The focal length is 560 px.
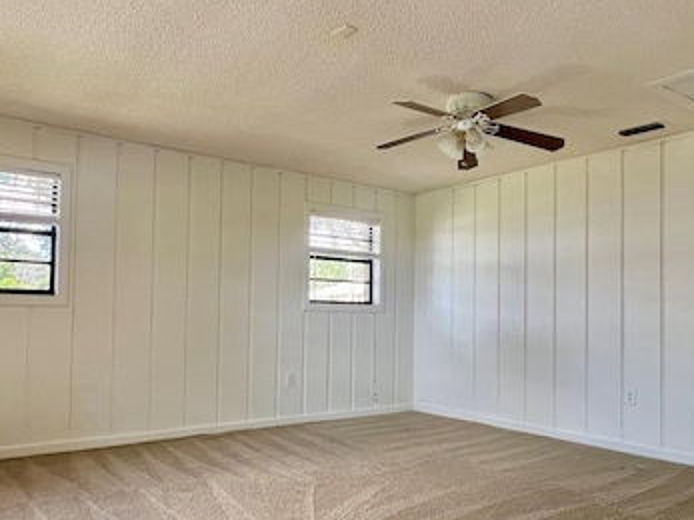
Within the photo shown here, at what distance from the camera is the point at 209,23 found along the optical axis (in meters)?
3.03

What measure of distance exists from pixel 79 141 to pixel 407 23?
3174 millimetres

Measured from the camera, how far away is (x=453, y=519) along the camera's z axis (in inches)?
125

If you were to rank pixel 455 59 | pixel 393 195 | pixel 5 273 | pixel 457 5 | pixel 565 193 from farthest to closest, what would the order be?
1. pixel 393 195
2. pixel 565 193
3. pixel 5 273
4. pixel 455 59
5. pixel 457 5

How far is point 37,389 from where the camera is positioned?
14.6ft

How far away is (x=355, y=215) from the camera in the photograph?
21.8ft

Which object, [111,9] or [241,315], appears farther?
[241,315]

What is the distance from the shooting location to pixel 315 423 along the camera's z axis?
5.90 metres

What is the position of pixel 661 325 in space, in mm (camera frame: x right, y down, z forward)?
(2689, 576, 4829)

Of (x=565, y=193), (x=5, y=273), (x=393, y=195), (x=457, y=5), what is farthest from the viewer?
(x=393, y=195)

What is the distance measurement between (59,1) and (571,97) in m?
3.20

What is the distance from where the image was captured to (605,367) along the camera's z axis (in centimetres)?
514

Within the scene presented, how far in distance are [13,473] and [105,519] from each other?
1.33 metres

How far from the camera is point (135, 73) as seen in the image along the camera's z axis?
365 centimetres

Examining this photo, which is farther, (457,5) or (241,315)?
(241,315)

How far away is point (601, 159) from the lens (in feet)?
17.5

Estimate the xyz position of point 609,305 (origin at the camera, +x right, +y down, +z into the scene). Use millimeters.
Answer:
(2399, 433, 5170)

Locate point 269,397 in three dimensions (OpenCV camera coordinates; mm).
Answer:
(-819, 1444, 5720)

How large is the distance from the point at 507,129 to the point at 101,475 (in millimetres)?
3725

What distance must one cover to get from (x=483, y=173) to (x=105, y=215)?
381 cm

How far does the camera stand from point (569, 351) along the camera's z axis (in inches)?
213

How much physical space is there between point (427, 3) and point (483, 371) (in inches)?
169

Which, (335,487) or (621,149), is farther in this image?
(621,149)
